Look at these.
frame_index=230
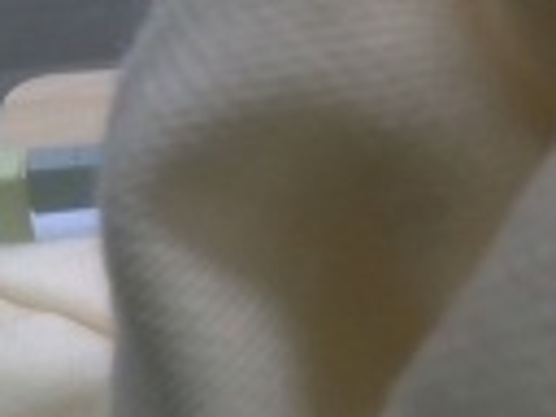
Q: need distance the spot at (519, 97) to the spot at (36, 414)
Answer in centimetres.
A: I get 8.0 centimeters.
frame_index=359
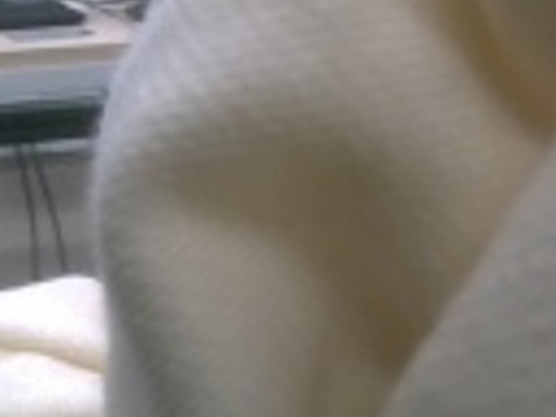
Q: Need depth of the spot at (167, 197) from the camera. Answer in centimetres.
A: It's about 6.8 centimeters away.
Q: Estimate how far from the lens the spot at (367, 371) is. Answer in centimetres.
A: It's roughly 6.8 centimeters from the lens.
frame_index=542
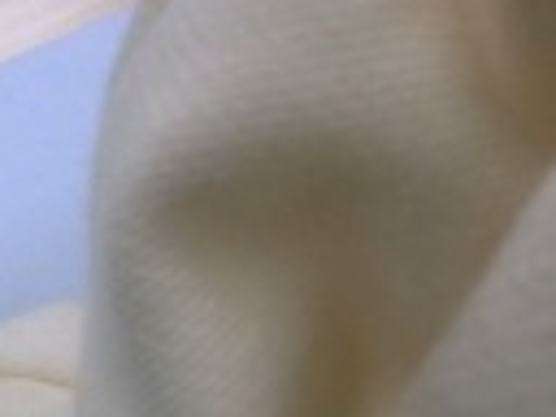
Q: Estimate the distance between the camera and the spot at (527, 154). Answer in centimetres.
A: The camera is 6.4 centimeters from the spot at (527, 154).
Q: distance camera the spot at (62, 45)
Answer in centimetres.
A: It's roughly 27.7 centimeters from the lens.
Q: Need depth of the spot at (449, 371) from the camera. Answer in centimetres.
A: That's 5.6 centimeters.
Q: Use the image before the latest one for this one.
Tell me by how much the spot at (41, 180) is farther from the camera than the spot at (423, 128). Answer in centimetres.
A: The spot at (41, 180) is farther by 135.6 centimeters.
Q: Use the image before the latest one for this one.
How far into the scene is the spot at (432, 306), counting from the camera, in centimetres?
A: It's roughly 6.7 centimeters from the lens.
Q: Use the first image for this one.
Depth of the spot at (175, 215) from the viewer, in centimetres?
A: The depth is 6.7 centimeters.
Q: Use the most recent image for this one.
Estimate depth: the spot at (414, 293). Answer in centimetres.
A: 6.7 centimeters.
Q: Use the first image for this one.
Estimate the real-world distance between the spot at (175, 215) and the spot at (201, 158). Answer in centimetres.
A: Somewhere around 0.4 centimeters.
